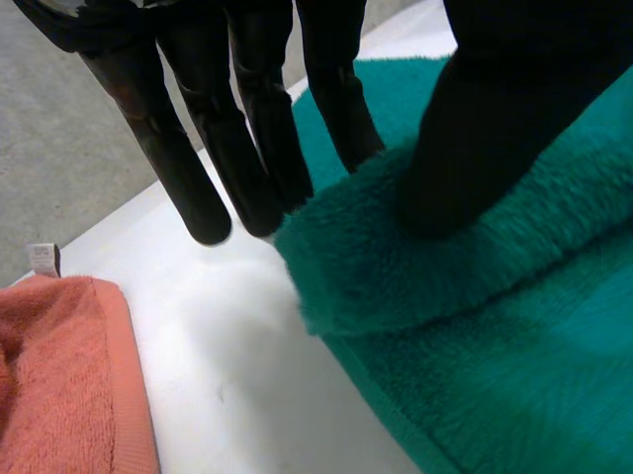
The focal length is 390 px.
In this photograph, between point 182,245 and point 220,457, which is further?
point 182,245

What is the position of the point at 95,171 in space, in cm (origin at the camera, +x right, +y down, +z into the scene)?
(-33.1, -10.3, 57.5)

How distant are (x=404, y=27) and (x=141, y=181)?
1.669 feet

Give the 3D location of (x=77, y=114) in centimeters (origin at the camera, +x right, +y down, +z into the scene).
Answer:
(-34.3, -18.1, 55.0)

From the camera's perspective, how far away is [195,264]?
27.5 cm

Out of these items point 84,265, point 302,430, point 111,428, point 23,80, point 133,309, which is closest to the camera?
point 302,430

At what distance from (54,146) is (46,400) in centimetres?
45.7

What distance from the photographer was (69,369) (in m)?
0.225

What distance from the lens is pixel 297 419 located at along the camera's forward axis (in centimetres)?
13.7

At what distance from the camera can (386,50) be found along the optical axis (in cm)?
56.5

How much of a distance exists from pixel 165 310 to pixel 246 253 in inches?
2.40

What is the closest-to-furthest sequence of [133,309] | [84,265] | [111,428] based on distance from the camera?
1. [111,428]
2. [133,309]
3. [84,265]

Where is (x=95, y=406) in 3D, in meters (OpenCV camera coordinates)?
(-0.107, 0.080, 0.186)

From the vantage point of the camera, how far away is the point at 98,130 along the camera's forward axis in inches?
22.38

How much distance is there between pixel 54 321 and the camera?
0.924ft

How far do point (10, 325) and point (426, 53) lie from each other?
18.29 inches

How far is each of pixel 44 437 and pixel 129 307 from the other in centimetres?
9.7

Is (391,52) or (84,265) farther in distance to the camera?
(391,52)

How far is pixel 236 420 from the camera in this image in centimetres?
14.7

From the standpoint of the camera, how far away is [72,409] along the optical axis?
0.192 m

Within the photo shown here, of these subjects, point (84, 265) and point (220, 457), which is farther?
point (84, 265)

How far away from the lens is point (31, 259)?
357 mm

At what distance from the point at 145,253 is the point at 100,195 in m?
0.314
